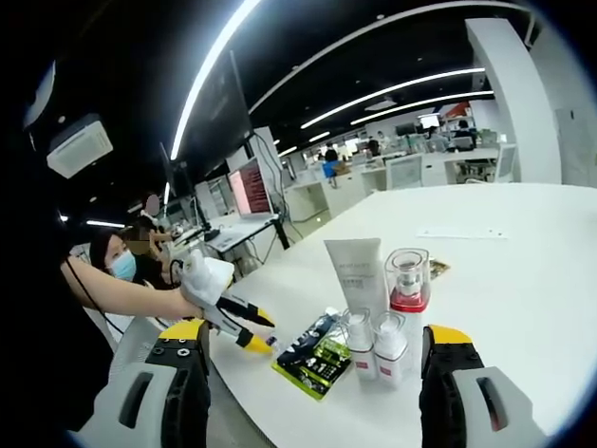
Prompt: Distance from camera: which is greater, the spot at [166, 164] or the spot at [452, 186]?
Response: spot at [166, 164]

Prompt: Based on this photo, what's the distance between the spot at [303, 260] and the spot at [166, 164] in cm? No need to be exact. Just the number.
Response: 146

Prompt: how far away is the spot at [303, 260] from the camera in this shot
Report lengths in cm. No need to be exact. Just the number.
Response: 63

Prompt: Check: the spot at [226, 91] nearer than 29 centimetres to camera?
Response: No.

